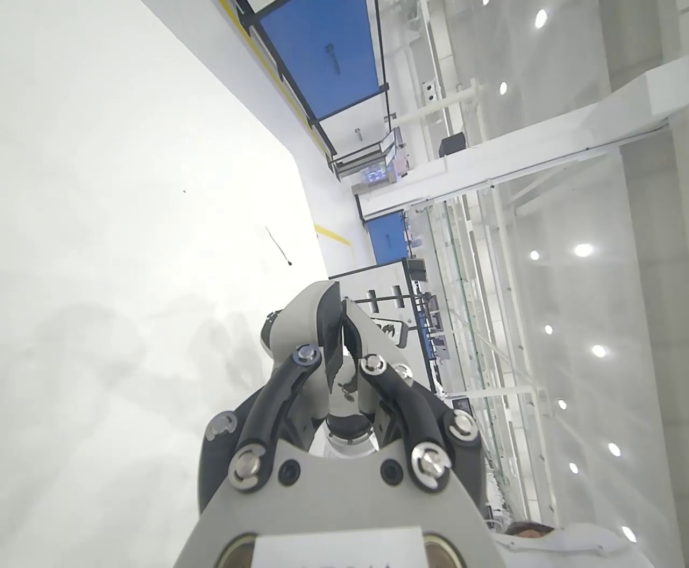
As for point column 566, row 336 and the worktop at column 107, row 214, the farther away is point column 566, row 336.
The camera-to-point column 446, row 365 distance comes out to 4.63 meters.
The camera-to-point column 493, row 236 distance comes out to 3.94 meters.
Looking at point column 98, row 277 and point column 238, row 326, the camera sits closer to point column 98, row 277.
